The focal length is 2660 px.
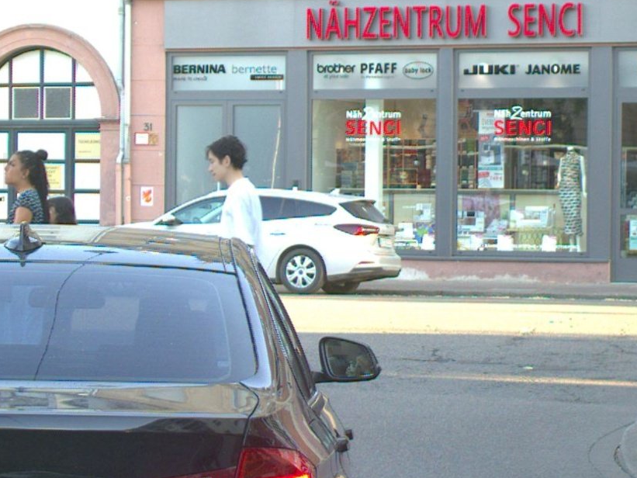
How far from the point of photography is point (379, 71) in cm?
4129

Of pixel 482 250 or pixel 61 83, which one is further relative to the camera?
pixel 61 83

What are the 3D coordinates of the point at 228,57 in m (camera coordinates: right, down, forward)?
(-1.44, -2.87, 42.26)

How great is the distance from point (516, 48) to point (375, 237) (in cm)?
524

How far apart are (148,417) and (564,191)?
117 feet

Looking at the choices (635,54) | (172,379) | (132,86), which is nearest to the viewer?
(172,379)

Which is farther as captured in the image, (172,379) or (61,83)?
(61,83)

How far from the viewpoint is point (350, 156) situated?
42995 millimetres

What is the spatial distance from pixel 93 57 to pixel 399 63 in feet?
17.5

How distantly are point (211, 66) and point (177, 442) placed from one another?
36.5m

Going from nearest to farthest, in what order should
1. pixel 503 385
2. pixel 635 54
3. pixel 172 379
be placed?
pixel 172 379 → pixel 503 385 → pixel 635 54

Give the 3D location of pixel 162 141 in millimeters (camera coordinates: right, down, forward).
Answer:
(-2491, -1547, 42481)

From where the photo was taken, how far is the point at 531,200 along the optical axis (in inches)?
1641

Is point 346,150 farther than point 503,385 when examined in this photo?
Yes

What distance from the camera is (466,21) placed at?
40516 millimetres

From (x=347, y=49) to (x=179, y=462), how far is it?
35.7 meters

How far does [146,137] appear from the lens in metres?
42.4

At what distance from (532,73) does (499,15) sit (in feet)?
3.35

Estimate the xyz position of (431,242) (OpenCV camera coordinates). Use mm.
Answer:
(1747, 51, 41156)

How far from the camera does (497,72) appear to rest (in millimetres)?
41178

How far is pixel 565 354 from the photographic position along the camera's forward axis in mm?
23106

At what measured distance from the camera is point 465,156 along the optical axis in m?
40.6

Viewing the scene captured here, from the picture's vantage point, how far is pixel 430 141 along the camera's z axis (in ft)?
145
